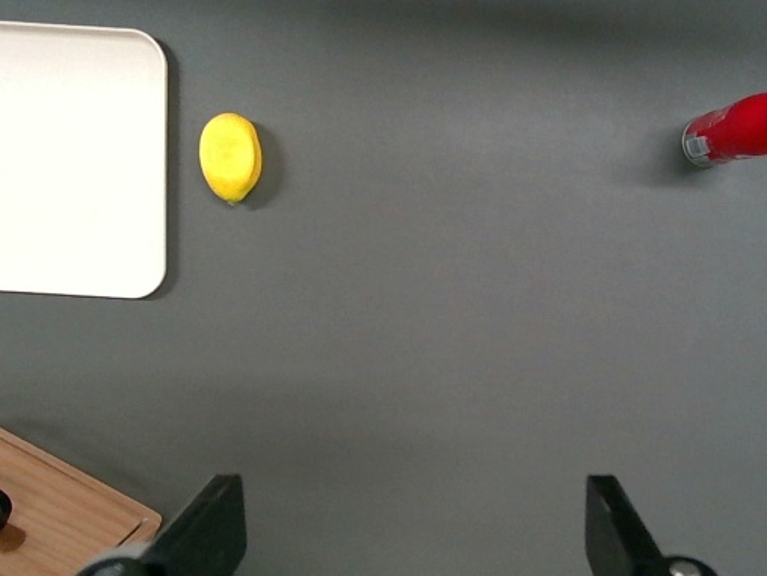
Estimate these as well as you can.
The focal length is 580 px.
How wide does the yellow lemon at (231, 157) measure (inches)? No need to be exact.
2 in
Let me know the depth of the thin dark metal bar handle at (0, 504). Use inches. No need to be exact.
20 in
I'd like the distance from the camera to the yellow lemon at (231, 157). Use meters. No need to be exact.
0.56 m
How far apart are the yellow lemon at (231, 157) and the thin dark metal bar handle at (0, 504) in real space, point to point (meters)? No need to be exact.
0.37 m
